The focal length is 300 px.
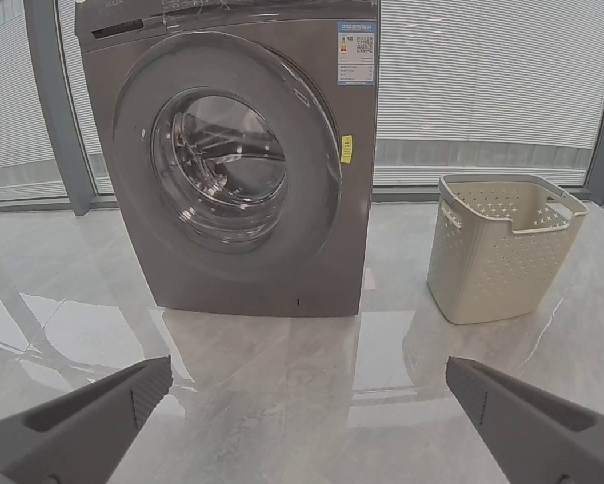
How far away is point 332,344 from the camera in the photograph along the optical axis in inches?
29.56

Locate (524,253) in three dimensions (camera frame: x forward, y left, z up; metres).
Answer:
(0.612, -0.532, -0.039)

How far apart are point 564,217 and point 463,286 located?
1.222ft

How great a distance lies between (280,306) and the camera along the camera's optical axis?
0.793 m

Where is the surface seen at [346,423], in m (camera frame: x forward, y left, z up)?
(0.574, -0.092, -0.384)

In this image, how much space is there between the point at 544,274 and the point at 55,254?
70.22 inches

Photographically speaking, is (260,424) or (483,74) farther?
(483,74)

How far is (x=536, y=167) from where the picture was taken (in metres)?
1.341

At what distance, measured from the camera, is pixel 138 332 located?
0.776 meters

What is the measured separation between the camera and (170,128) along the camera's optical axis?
0.545m

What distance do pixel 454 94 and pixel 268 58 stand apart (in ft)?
3.505

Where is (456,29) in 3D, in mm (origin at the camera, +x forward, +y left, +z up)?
(969, -657, 878)

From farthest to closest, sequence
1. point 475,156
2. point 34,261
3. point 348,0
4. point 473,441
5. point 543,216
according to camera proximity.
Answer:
1. point 475,156
2. point 34,261
3. point 543,216
4. point 473,441
5. point 348,0

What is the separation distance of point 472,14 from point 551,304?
1172 millimetres

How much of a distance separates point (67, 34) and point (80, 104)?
0.363 m

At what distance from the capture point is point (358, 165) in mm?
558

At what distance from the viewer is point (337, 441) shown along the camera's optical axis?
0.545m

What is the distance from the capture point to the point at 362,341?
0.751 metres

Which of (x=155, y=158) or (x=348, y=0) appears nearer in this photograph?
(x=348, y=0)

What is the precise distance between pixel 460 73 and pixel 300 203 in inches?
41.85

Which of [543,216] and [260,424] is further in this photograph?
[543,216]

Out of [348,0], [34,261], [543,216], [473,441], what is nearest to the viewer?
[348,0]

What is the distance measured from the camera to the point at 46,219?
4.426 feet
